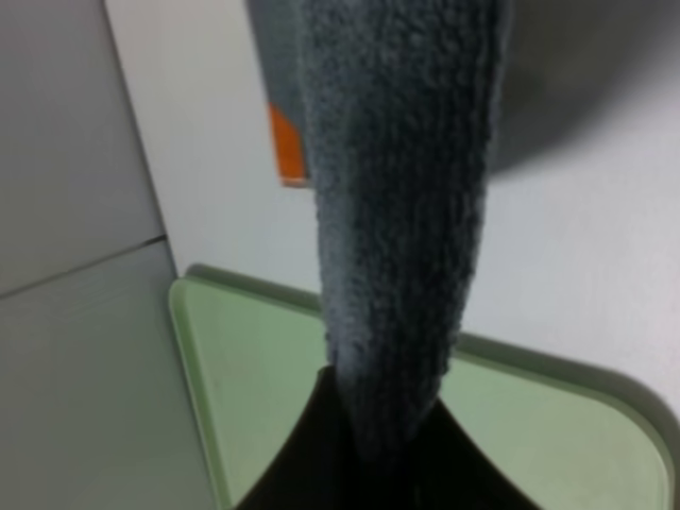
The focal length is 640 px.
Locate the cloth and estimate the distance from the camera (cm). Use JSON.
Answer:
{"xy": [398, 211], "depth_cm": 8.9}

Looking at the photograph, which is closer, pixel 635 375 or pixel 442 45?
pixel 442 45

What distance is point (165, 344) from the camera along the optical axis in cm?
53.2

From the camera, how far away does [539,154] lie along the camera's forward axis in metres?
0.269

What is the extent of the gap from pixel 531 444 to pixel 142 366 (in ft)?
1.051

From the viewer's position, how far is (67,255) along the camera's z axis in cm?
45.4

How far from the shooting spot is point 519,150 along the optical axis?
27.3cm

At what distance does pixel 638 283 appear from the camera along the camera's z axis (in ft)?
0.862

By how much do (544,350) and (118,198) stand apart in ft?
1.061

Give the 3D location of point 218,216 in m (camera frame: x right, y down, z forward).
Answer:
(-0.088, -0.030, 0.446)

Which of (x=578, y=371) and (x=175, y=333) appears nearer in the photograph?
(x=578, y=371)

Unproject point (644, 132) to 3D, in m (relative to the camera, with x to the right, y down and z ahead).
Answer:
(0.110, -0.047, 0.239)

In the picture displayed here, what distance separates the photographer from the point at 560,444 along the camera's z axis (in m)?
0.315

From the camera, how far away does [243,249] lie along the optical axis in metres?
0.440

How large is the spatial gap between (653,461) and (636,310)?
0.230ft

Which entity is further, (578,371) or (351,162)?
(578,371)

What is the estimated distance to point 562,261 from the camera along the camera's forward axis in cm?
28.1

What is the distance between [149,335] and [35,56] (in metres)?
0.220
